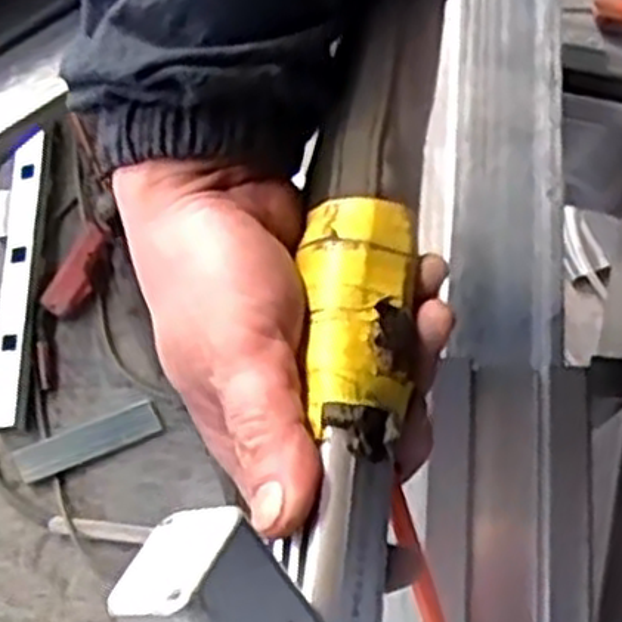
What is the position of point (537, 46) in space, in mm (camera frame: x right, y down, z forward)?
(123, -144, 592)

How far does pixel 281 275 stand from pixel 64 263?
1159 mm

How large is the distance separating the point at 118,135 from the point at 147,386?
1.064 metres

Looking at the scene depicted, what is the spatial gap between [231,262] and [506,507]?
0.666ft

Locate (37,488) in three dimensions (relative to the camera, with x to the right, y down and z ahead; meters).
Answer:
(-0.366, 0.237, 1.344)

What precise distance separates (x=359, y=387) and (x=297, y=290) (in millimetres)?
38

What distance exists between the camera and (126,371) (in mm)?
1429

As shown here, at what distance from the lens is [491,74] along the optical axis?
1.923ft

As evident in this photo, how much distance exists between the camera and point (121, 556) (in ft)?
4.319

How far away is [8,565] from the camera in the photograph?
4.310 ft

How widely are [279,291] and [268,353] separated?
2.1cm

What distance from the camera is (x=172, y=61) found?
347 mm

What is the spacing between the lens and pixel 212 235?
346 mm

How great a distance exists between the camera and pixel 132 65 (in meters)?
0.353

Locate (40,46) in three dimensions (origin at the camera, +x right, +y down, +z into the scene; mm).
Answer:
(-168, -163, 645)

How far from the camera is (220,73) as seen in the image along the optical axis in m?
0.353

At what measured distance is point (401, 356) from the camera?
0.352 meters

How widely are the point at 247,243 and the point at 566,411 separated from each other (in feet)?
0.627
